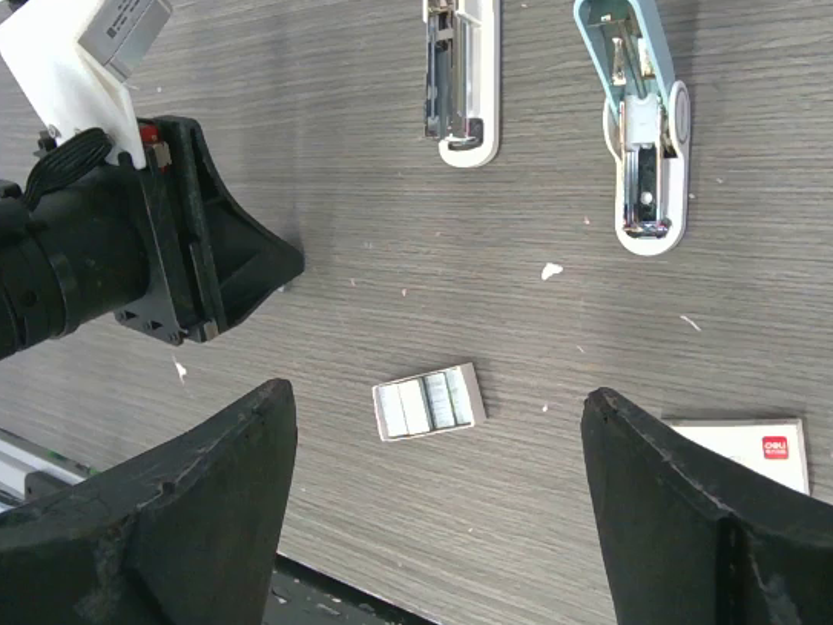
[request] What's the grasp width for the small white box at pixel [424, 404]?
A: 2.0 inches
B: 1.1 inches
[reply] B
[request] For the small white box at pixel [424, 404] and the pale blue-teal stapler at pixel [646, 106], which is farther from the camera?
A: the small white box
B: the pale blue-teal stapler
[reply] A
[request] Distance, the small white box at pixel [424, 404] to the pale blue-teal stapler at pixel [646, 106]?
A: 4.1 inches
B: 6.7 inches
[reply] B
